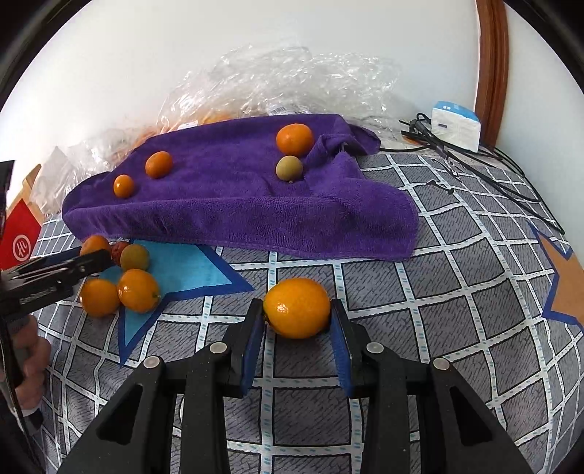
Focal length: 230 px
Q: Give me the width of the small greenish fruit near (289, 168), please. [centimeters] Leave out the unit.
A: 2.5
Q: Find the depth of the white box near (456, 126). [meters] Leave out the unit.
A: 0.249
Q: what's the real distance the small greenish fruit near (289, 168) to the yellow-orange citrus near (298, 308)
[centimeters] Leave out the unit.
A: 14.0
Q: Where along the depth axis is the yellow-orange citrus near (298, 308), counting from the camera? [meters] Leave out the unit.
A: 0.100
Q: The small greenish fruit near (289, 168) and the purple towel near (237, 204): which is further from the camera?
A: small greenish fruit
